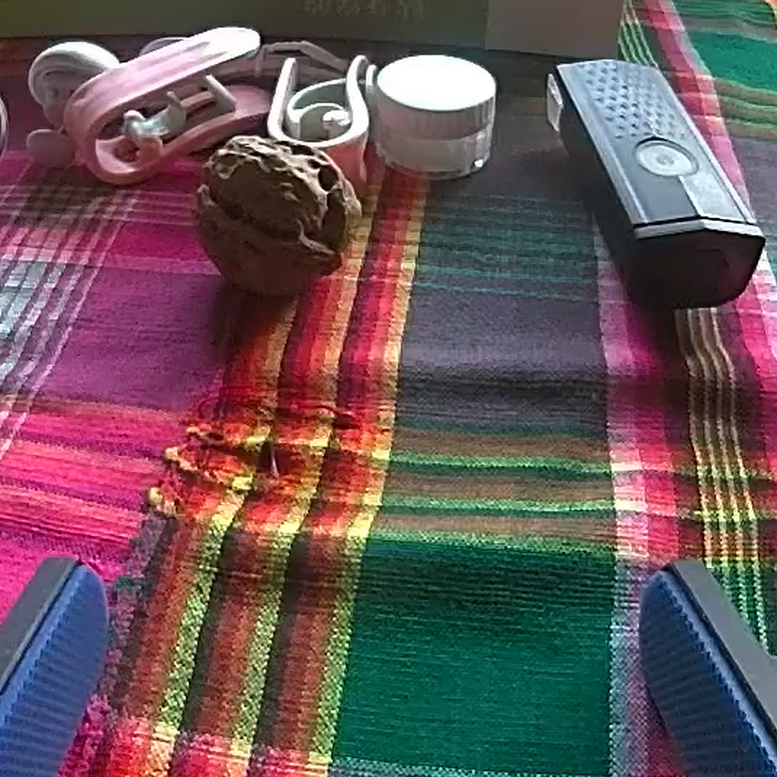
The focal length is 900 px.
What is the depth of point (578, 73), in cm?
19.1
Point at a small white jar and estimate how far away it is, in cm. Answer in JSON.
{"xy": [432, 106], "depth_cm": 18.6}
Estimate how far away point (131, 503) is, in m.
0.14
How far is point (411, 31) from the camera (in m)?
0.24
